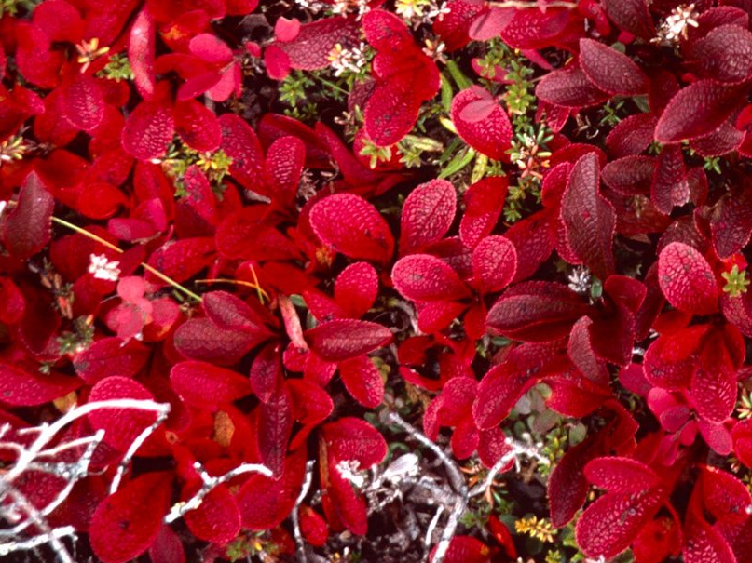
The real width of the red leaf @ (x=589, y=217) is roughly 1.2 cm.
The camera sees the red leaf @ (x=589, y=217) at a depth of 26.2 cm.
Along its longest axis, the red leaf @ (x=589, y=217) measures 2.9 cm.
